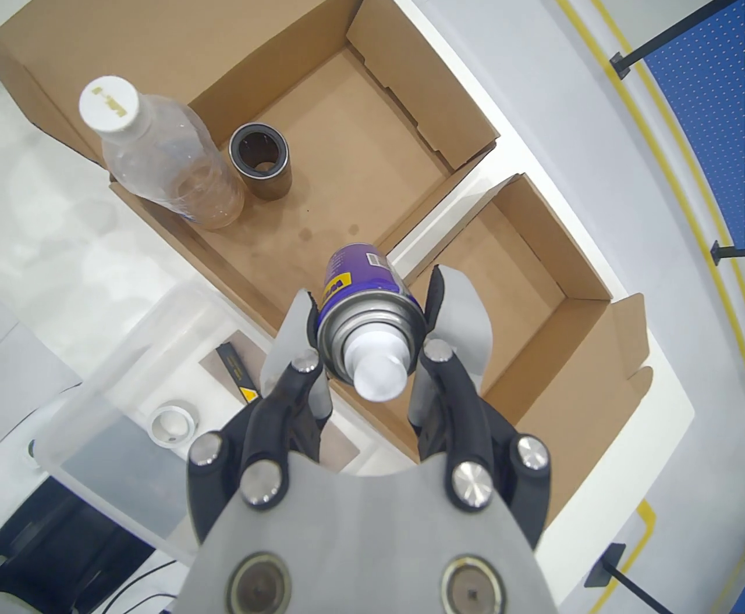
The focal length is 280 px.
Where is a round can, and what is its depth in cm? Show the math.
Location: (363, 291)
Edges: (319, 313), (422, 313)
Apparent size = 422 - 319 = 103 px
Actual size ~ 3.7 cm
Depth = focal length * actual size / apparent size = 280 * 3.7 / 103 = 10.1 cm
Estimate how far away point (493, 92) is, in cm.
130.2
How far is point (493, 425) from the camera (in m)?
0.076
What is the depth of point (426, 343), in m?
0.090
